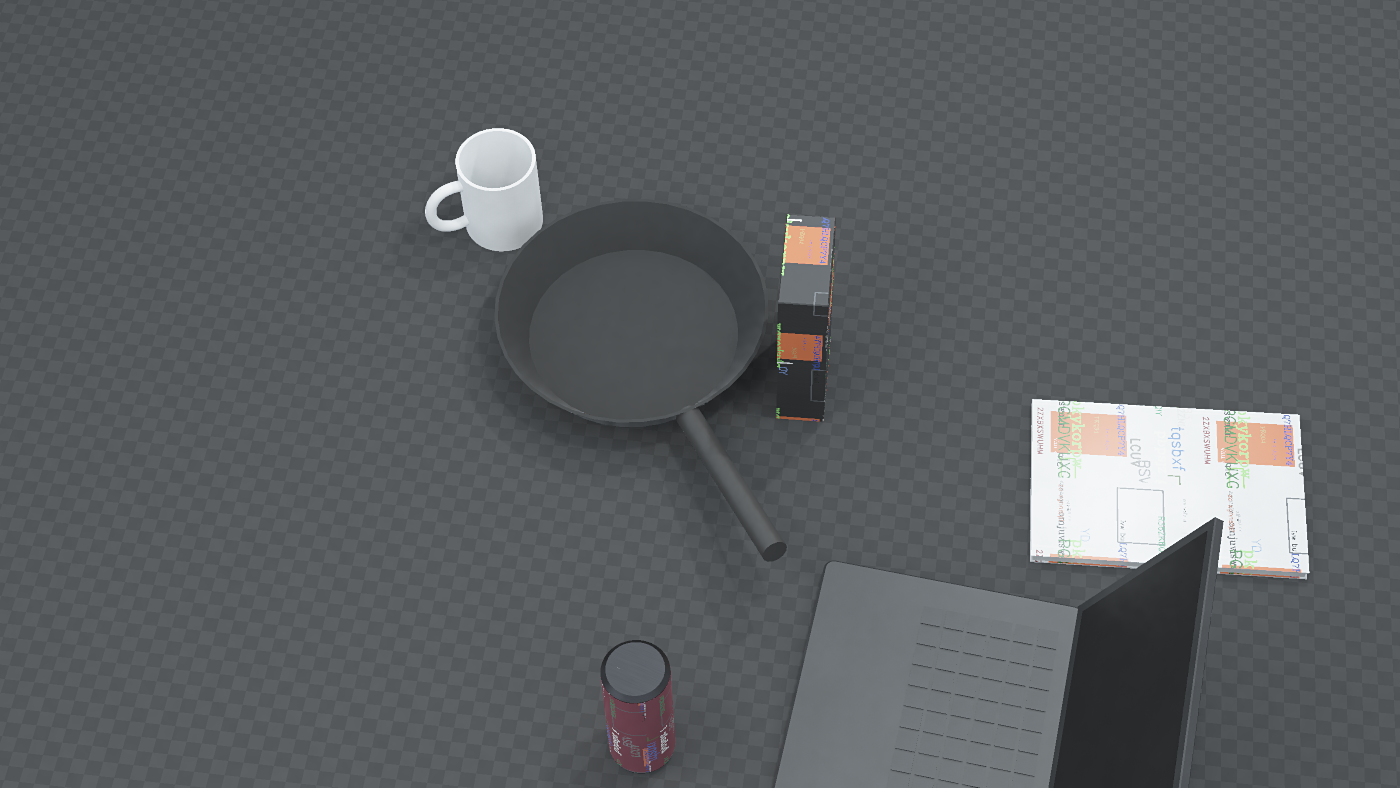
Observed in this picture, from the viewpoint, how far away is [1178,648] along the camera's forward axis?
69.70 inches

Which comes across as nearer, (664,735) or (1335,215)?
(664,735)

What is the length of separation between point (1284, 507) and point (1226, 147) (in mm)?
397

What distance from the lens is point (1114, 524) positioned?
2006 millimetres

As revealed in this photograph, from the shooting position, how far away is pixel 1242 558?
1.985 m

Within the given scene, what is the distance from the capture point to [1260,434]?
6.730ft

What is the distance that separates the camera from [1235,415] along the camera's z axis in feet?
6.767

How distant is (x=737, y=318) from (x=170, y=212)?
54.0 centimetres

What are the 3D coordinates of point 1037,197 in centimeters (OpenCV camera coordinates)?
(31.1, -18.1, 221.0)

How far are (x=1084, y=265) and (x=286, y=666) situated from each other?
0.792m

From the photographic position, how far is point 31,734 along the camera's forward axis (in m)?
1.932

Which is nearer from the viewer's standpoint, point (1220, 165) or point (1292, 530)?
point (1292, 530)

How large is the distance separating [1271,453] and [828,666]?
0.431m

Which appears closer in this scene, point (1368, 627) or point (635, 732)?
point (635, 732)

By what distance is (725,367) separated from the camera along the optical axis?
2.109 metres

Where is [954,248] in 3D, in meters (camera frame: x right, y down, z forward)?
(0.231, -0.132, 2.180)

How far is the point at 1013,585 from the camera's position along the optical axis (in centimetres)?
198.8
